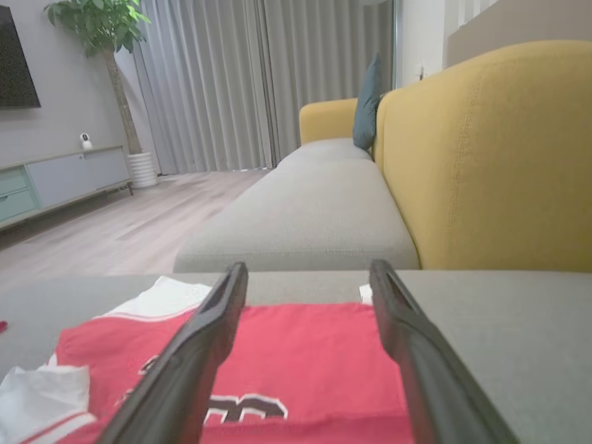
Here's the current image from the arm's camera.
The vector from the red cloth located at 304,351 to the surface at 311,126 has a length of 276 cm.
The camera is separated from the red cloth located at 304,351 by 28 cm.
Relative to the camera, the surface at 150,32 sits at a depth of 367 cm.
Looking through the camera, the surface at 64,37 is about 287 cm away.
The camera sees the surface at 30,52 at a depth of 255 cm.
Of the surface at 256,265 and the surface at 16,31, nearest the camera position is the surface at 256,265.
